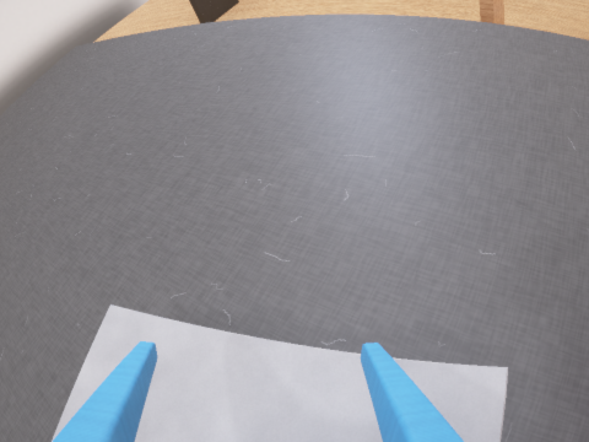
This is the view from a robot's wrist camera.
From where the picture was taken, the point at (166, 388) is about 17 cm away.
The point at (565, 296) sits 20 cm from the camera.
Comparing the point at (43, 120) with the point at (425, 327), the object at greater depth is the point at (43, 120).
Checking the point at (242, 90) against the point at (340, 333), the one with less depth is the point at (340, 333).
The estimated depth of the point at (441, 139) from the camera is 30 cm.
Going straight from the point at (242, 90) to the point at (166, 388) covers 35 cm.
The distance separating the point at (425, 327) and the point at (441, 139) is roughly 16 cm.
